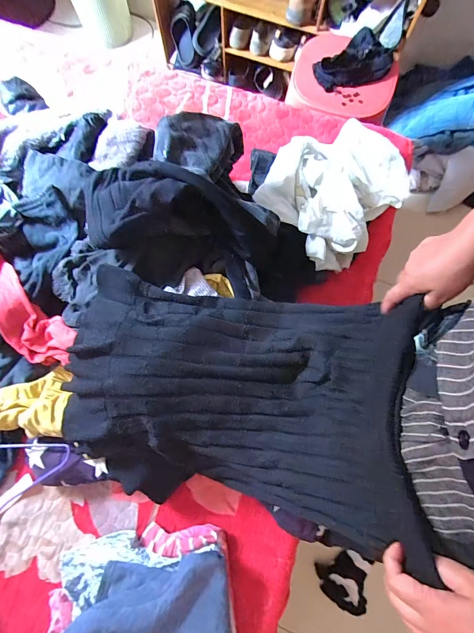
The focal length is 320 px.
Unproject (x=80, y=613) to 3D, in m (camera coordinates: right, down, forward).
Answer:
(-0.269, 0.509, 0.545)

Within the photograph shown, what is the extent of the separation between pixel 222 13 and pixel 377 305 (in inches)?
51.63

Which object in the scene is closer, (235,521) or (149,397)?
(149,397)

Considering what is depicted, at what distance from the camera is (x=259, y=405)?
0.512 metres

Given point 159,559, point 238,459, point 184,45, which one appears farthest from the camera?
point 184,45

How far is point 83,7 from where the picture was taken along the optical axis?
1319 millimetres

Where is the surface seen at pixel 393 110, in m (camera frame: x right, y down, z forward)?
(0.677, -0.888, 1.371)

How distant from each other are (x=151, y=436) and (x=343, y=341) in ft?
1.098

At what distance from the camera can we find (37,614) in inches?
23.85

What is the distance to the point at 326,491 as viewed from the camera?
1.389 ft

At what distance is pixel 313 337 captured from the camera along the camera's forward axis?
1.631 ft

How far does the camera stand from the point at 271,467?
48.2 cm

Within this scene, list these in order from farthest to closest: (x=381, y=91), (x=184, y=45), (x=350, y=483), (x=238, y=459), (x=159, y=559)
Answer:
(x=184, y=45)
(x=381, y=91)
(x=159, y=559)
(x=238, y=459)
(x=350, y=483)

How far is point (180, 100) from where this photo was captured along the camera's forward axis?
85.7cm

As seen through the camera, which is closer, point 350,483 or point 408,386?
point 408,386

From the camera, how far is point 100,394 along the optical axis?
52.2 cm

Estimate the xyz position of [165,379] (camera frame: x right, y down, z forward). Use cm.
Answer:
(-11.5, 10.0, 50.8)

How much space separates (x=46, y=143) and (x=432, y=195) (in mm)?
1375

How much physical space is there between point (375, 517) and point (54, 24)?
2.317 metres

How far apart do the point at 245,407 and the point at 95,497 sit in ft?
1.268

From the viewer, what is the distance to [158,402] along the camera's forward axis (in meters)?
0.506

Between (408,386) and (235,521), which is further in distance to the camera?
(235,521)

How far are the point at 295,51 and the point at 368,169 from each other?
0.810 m
